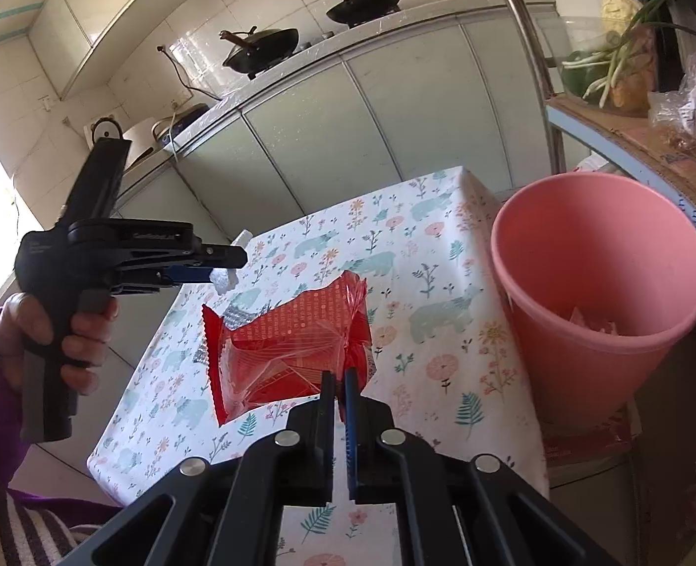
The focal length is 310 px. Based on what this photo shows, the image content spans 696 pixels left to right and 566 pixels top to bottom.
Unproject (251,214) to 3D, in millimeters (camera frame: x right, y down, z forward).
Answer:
(-390, -282, 1183)

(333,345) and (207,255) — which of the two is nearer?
(333,345)

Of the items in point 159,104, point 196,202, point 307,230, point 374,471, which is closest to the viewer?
point 374,471

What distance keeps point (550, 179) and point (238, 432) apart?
0.40 metres

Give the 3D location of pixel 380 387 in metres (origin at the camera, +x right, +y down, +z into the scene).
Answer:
(0.024, 0.074, 0.208)

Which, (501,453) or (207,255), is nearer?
(501,453)

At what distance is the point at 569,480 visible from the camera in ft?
0.85

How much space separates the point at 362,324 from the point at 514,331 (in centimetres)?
12.8

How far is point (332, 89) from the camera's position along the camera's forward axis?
83.4 cm

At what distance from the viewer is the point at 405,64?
0.75 metres

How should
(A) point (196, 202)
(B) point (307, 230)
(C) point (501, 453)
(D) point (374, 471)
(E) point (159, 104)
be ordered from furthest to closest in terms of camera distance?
(E) point (159, 104) → (A) point (196, 202) → (B) point (307, 230) → (C) point (501, 453) → (D) point (374, 471)

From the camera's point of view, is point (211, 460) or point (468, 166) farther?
point (468, 166)

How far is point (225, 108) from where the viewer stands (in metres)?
0.88

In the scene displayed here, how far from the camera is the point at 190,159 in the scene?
1.02 metres

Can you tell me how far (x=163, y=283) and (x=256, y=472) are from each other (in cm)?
22.5

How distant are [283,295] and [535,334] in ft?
0.89

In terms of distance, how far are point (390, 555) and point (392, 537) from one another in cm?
1.1

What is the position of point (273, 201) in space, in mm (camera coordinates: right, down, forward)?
(-285, -321, 1137)

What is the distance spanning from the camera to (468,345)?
19.7 cm

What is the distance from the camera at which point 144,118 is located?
1363mm

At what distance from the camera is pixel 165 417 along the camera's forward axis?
0.28m

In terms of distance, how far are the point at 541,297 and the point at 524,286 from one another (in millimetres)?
58

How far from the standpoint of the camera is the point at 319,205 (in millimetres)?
1134
